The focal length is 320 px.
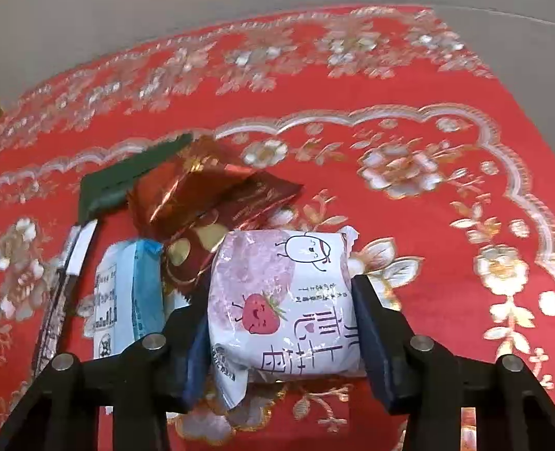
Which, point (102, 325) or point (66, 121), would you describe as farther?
point (66, 121)

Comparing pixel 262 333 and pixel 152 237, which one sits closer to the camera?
pixel 262 333

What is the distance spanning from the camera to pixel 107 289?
0.129 meters

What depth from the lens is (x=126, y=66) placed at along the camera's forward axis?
386 mm

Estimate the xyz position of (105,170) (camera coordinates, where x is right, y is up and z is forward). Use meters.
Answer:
(-0.127, 0.039, 0.209)

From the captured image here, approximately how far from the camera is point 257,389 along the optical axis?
0.380 feet

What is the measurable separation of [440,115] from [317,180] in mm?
109

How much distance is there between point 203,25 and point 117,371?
0.539m

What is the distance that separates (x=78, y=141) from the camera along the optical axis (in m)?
0.271

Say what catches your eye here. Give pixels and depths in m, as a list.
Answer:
- pink snack packet (285,309): 0.092 m
- table (471,231): 0.138 m

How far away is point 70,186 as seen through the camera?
22.5cm

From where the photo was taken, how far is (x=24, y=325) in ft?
0.490

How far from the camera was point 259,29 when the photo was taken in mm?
367

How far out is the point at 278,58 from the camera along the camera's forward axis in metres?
0.293

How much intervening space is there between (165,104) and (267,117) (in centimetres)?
11.6

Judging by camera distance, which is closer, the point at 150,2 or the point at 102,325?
the point at 102,325

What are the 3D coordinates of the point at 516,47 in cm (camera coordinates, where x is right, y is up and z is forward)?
(44.6, 32.4, 39.8)

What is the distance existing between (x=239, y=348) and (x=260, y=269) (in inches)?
1.02
